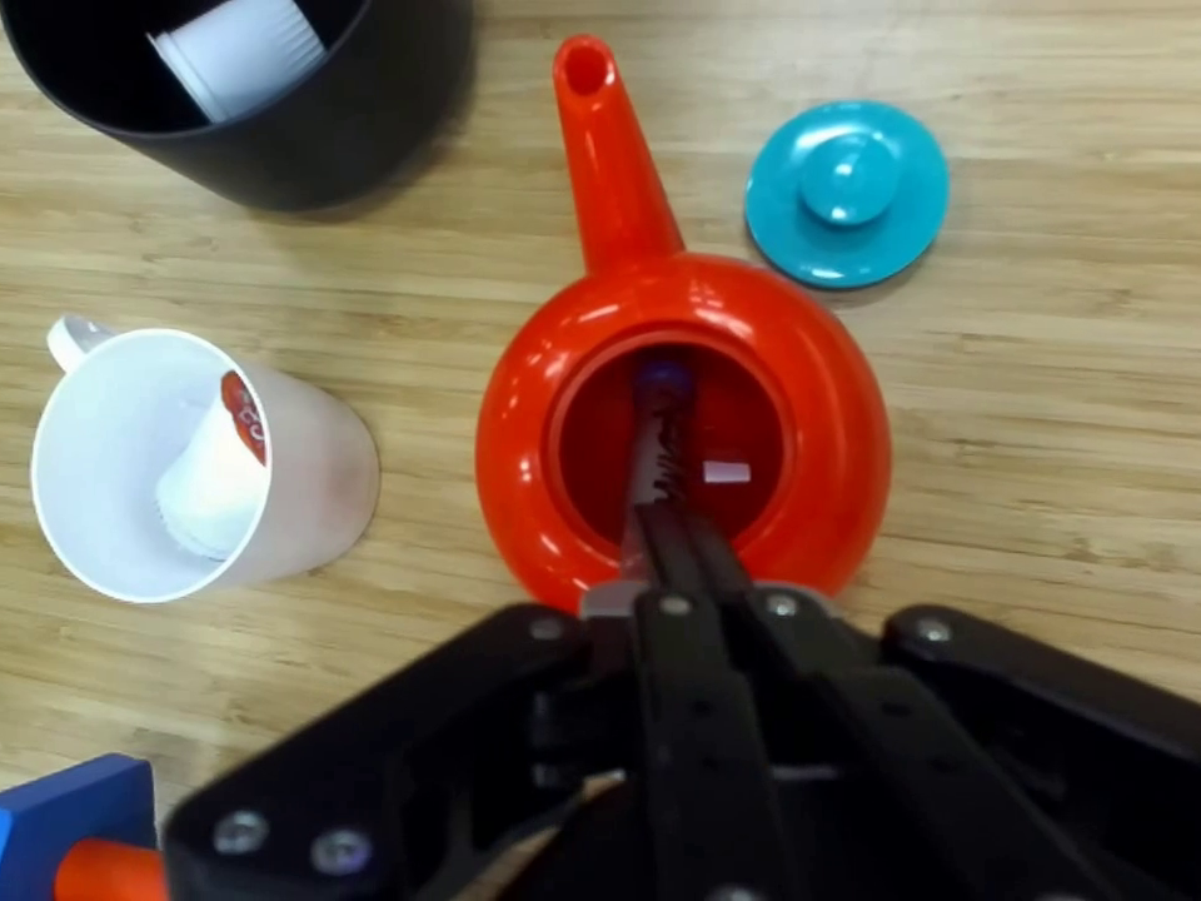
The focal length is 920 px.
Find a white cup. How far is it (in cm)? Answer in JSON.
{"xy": [213, 486], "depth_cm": 27.0}
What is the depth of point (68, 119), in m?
0.356
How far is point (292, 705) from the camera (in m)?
0.316
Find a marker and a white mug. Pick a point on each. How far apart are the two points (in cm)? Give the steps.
Marker: pixel (656, 437), depth ≈ 21.4 cm
White mug: pixel (315, 471), depth ≈ 26.0 cm
Gap across the image ≈ 9.0 cm
Depth gap = 26.0 − 21.4 = 4.6 cm
Distance = √(gap across the image² + depth gap²) = √(9.0² + 4.6²) = 10.1 cm
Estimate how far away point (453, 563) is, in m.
0.305
